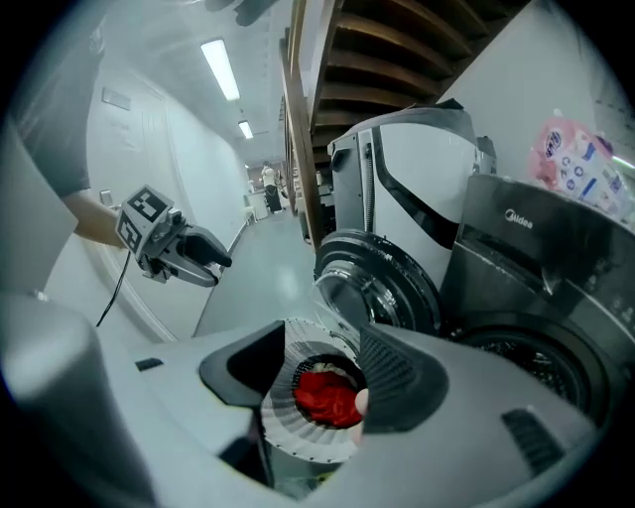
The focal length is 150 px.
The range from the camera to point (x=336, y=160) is 26.5in.
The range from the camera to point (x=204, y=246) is 9.3in.
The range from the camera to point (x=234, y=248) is 99.1in.
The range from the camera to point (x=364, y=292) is 13.5in.
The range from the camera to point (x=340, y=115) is 44.8in.
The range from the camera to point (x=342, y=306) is 16.3in.
